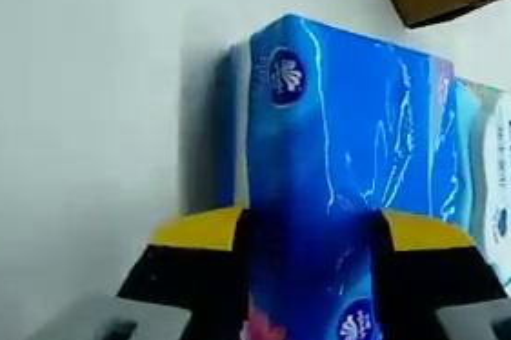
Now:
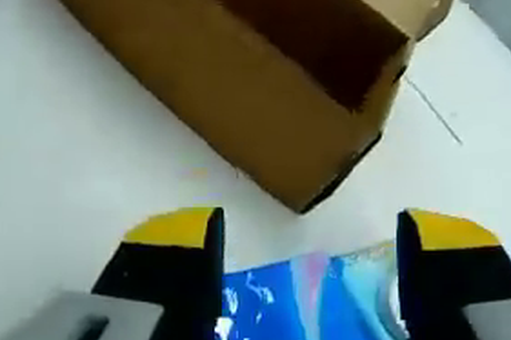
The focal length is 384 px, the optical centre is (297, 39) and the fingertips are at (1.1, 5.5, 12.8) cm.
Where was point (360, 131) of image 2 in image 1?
out of view
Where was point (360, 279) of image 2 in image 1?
[464, 105]
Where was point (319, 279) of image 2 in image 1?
[444, 85]
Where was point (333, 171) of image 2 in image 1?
[462, 0]
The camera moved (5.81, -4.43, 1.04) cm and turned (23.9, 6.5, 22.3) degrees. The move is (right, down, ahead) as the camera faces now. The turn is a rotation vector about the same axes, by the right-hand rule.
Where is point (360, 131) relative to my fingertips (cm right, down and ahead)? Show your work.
Match in image 1: out of view, so can't triangulate
Depth by eye ≈ 20.0 cm
Right of the camera ≈ 3.4 cm
Down from the camera ≈ 4.9 cm
From the fingertips = (right, down, depth) − fingertips = (3.4, 4.9, 20.0) − (1.1, 5.5, 12.8) = (2.3, -0.6, 7.2) cm
Would the fingertips close on that exact spot? no
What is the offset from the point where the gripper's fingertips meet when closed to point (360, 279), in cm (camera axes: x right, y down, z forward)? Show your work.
Match in image 1: (464, 105)
Lens distortion: large, but it has little effect on this depth
With the camera's turn undone = (464, 105) rotated by (-23.9, -6.5, -22.3) degrees = (479, 209)
Shift in x = 479 − 360 = 119 px
Pixels from centre = 479 − 297 = 182 px
Depth = (focal length × move right − pixels from centre × move ahead) ÷ shift = (384 × 5.81 − 182 × 1.04) ÷ 119 = (2231.04 − 189.28) ÷ 119 = 2041.76 ÷ 119 = 17.2 cm
Right of the camera ≈ 3.3 cm
Down from the camera ≈ 12.7 cm
From the fingertips = (right, down, depth) − fingertips = (3.3, 12.7, 17.2) − (1.1, 5.5, 12.8) = (2.2, 7.2, 4.4) cm
Would the fingertips close on that exact spot? no
